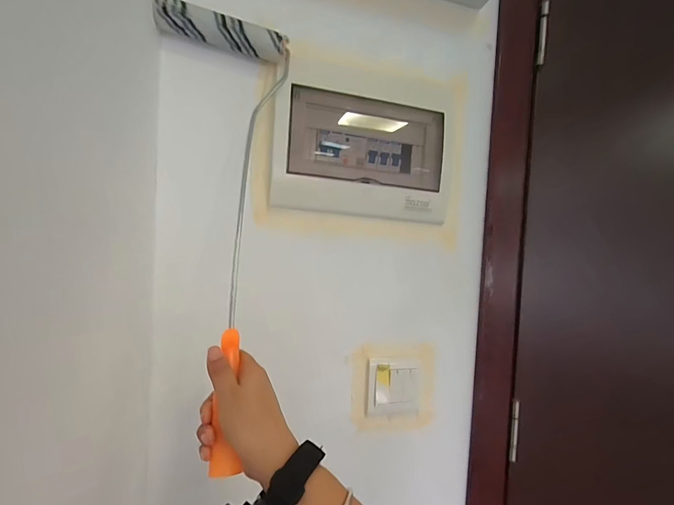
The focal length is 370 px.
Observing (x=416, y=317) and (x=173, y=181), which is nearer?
(x=173, y=181)

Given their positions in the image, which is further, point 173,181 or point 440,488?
point 440,488

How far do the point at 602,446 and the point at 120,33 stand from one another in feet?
6.640

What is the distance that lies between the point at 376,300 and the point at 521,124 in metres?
0.388

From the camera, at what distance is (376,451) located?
1.792 ft

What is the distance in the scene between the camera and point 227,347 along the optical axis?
366 millimetres

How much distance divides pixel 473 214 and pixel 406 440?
15.08 inches

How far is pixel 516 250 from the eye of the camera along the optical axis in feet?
2.012

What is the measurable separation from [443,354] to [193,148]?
0.479 meters

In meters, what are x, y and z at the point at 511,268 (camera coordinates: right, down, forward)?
(0.298, 0.028, 0.608)

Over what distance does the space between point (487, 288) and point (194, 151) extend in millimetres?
489

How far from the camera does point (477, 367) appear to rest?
0.592 m

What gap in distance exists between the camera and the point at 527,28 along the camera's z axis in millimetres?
616

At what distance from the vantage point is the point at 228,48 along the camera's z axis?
0.493 m

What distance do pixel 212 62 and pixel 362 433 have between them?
0.565 m

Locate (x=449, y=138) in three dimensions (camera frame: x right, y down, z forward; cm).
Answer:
(17.1, -17.1, 55.9)

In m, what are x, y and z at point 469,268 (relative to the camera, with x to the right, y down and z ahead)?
(0.224, 0.028, 0.604)

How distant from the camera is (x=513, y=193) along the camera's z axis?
61.0 centimetres

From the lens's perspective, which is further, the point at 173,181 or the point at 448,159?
the point at 448,159

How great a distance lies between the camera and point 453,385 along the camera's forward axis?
58.4cm

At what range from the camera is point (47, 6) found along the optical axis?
0.392 m
